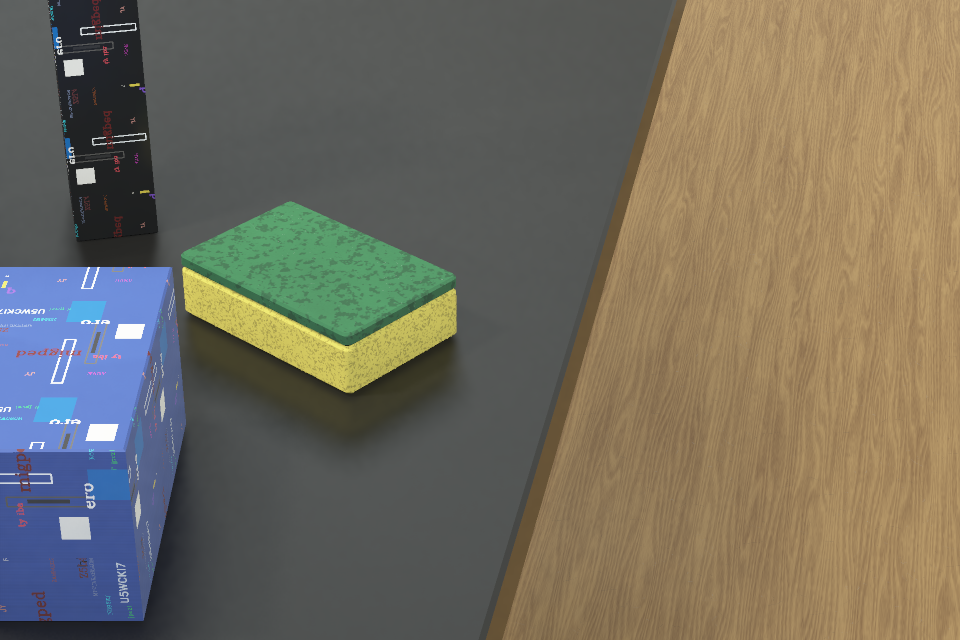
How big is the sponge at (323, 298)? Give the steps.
Physical span ≈ 11.1 cm
Edges: (201, 244), (431, 347)
Span in the image = √((431 - 201)² + (347 - 244)²) = 252 px
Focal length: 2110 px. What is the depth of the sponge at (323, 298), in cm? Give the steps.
Depth = focal length × physical span / span in the image = 2110 × 11.1 / 252 = 92.9 cm
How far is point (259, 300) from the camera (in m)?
0.874
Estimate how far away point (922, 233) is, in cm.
231.3
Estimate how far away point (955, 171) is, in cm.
244.2
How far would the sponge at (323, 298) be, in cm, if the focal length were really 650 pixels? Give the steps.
Depth = focal length × physical span / span in the image = 650 × 11.1 / 252 = 28.6 cm
